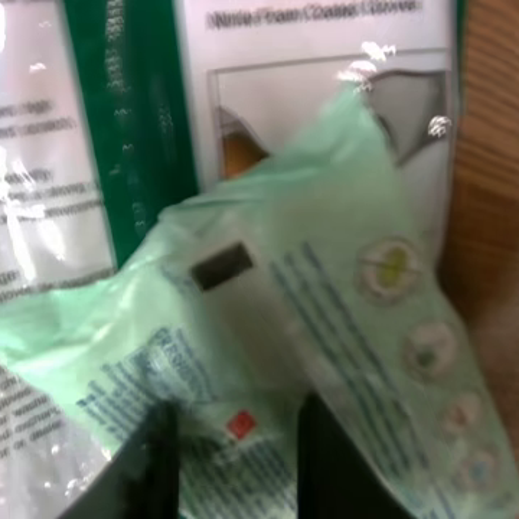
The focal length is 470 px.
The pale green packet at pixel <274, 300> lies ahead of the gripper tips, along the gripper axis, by 0.011 m.
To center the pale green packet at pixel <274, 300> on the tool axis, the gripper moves 0.008 m to the right and 0.023 m up.
